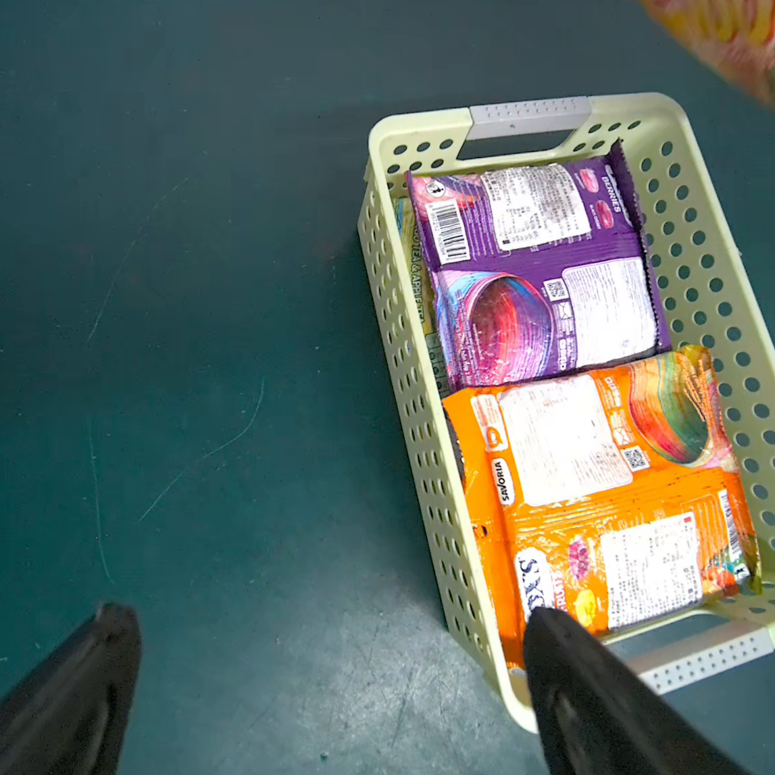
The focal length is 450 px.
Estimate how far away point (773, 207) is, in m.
0.385
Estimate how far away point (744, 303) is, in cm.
26.2
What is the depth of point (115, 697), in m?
0.087
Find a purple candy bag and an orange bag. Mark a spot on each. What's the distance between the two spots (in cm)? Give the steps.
Purple candy bag: at (548, 306), depth: about 25.8 cm
Orange bag: at (598, 461), depth: about 24.8 cm
Difference across the image: about 8.4 cm
Depth difference = 25.8 - 24.8 = 1.0 cm
Distance = sqrt(difference across the image^2 + depth difference^2) = sqrt(8.4^2 + 1.0^2) = 8.5 cm
